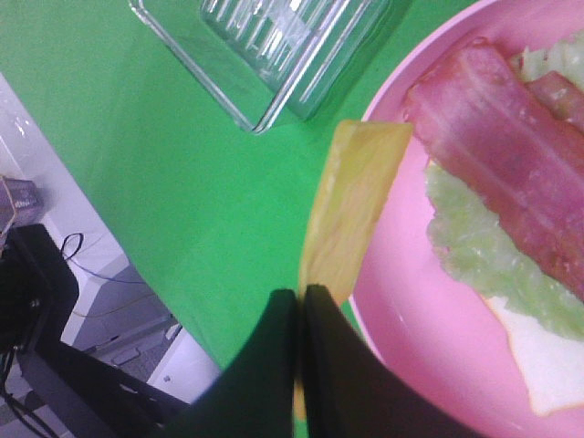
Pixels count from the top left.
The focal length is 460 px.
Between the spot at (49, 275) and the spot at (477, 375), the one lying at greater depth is the spot at (49, 275).
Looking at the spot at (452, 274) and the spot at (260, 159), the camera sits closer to the spot at (452, 274).
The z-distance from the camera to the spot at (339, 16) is 243mm.
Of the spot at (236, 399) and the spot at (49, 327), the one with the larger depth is the spot at (49, 327).
